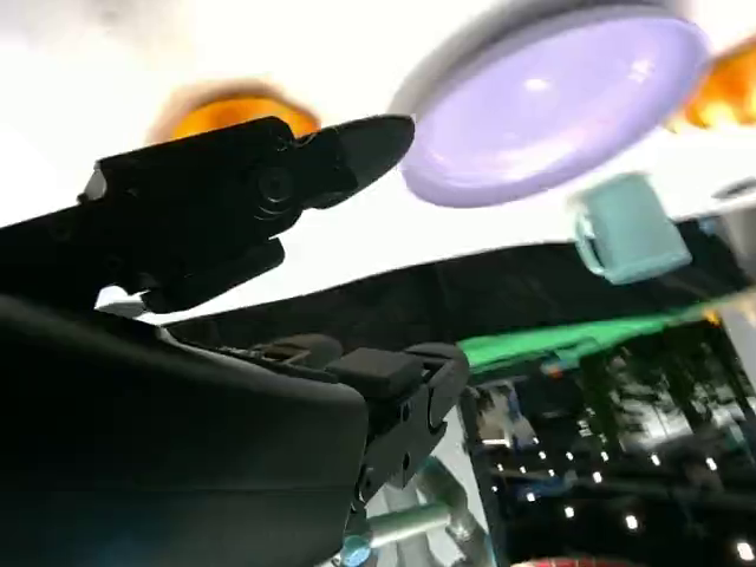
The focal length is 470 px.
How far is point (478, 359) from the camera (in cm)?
100.4
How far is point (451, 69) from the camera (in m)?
0.257
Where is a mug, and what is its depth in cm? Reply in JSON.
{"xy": [626, 230], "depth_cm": 46.4}
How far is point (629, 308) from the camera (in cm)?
97.1
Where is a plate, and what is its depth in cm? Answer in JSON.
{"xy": [555, 106], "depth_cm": 31.5}
